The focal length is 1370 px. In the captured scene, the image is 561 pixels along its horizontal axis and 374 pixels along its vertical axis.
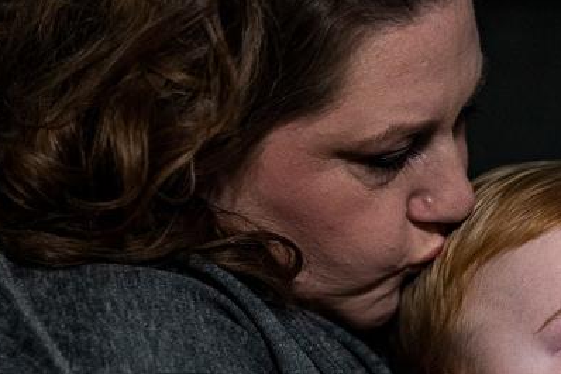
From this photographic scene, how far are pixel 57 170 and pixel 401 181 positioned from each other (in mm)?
275

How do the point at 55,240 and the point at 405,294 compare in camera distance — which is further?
the point at 405,294

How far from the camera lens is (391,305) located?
1.25m

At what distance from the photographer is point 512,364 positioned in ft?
3.89

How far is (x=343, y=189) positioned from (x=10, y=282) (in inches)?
10.8

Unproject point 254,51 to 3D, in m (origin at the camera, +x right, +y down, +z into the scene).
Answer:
(-0.02, -0.10, 1.04)

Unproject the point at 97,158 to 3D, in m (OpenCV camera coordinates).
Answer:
(-0.14, -0.02, 1.07)

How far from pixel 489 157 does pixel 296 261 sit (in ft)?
4.58

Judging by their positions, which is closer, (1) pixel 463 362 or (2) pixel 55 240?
(2) pixel 55 240

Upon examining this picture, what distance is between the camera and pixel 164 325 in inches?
38.0

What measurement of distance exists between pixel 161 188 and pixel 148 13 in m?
0.13

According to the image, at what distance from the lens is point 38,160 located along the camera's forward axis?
107 cm

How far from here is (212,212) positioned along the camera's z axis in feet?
3.68

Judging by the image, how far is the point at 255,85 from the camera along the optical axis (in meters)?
1.05

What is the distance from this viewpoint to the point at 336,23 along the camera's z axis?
105 centimetres

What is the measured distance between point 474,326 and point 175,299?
338 millimetres

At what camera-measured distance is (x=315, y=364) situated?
111 cm

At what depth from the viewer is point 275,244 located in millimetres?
1125

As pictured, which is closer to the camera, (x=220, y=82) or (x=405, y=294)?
(x=220, y=82)

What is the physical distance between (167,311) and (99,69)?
0.20m

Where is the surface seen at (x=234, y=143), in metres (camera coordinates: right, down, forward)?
(-0.04, -0.03, 1.08)
